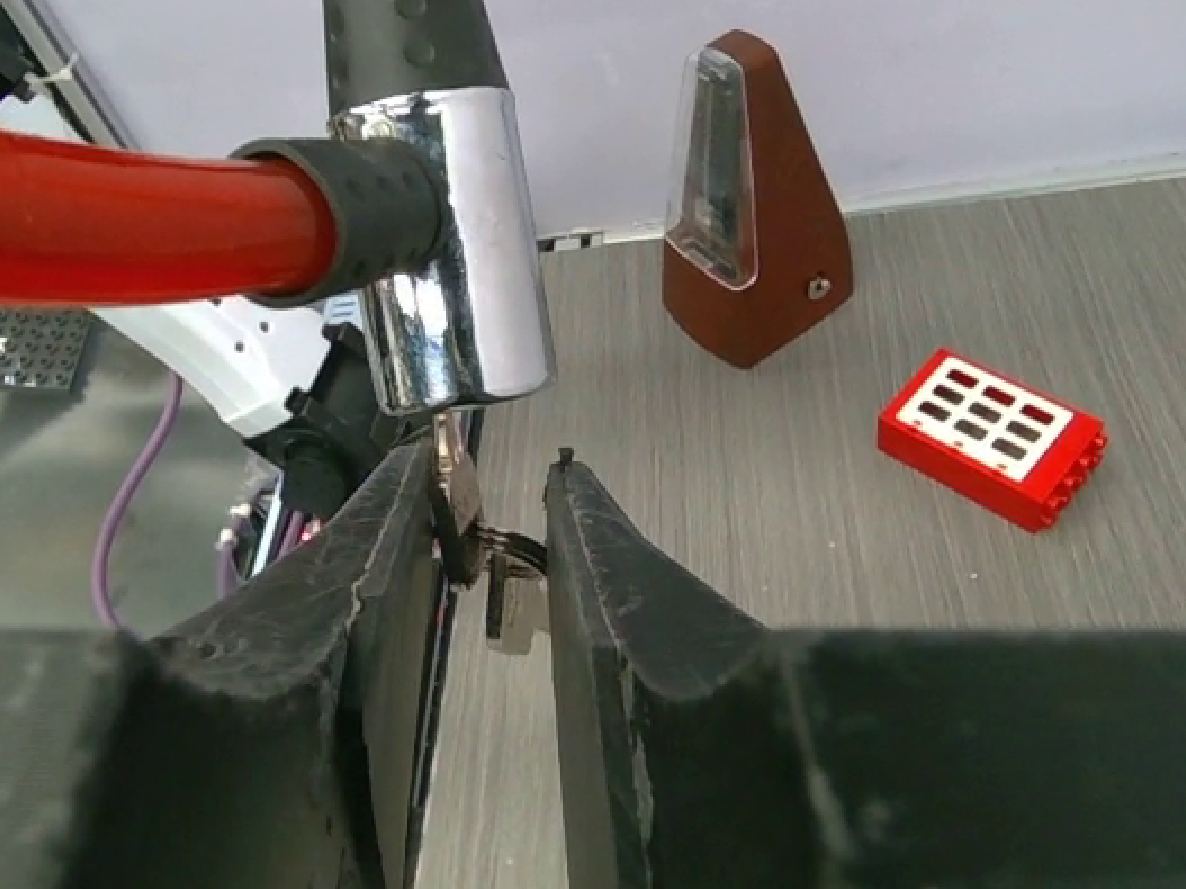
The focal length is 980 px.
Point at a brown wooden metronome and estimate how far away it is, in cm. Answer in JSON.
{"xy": [759, 273], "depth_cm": 59.9}
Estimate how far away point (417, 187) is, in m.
0.111
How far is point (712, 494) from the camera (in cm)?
58.7
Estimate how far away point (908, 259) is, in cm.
66.8
